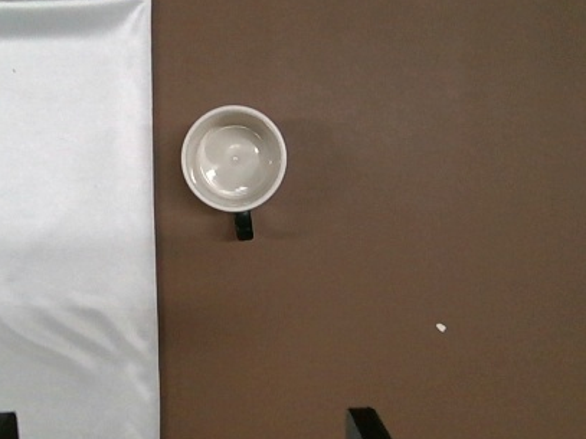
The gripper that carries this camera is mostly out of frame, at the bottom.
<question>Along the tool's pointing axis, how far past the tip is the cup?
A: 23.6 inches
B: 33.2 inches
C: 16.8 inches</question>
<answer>C</answer>
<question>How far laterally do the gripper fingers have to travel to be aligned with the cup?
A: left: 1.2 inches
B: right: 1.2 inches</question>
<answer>B</answer>
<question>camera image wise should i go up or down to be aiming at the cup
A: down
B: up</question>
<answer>B</answer>
